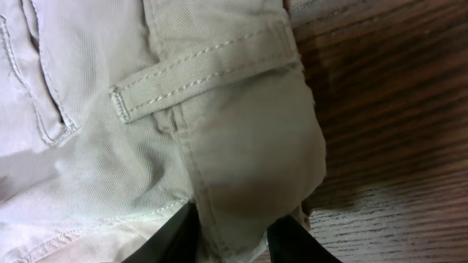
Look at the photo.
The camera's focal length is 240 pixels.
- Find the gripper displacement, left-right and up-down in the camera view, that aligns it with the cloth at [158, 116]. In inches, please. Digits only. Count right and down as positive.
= -1.1, -1.5
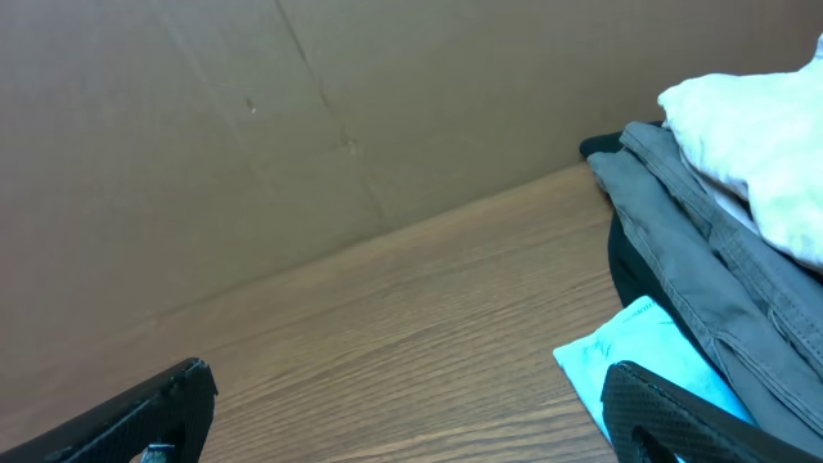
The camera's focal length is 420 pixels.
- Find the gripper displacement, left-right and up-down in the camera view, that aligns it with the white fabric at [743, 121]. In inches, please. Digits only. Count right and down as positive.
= +11.4, -0.3
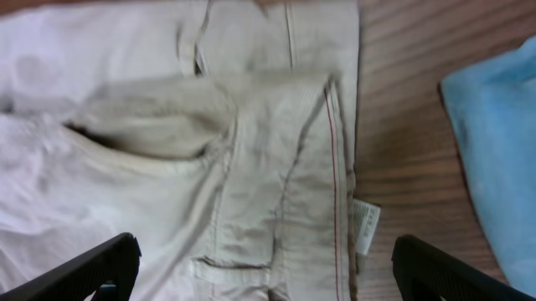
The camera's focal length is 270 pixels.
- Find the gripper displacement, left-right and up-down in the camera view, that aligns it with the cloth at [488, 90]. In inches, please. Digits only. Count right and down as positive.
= +4.8, -1.5
